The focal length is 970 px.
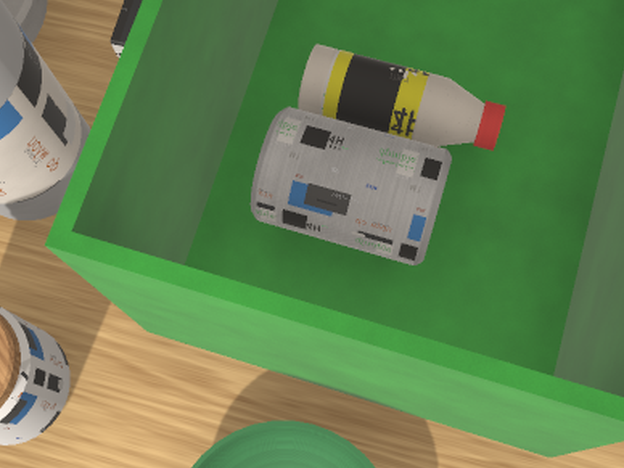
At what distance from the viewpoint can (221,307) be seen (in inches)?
16.70

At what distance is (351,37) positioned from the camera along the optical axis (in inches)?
26.28

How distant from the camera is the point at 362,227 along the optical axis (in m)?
0.570

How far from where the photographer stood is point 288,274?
62.5cm

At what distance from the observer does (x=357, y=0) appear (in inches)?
26.57

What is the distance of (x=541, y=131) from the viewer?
2.113ft

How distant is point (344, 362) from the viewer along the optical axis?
1.539 feet

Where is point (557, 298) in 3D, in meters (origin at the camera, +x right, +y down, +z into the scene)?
(0.154, 0.040, 0.614)

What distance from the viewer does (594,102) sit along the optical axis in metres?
0.648

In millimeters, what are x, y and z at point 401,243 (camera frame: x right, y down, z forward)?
(52, 5, 570)

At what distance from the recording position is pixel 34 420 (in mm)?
570
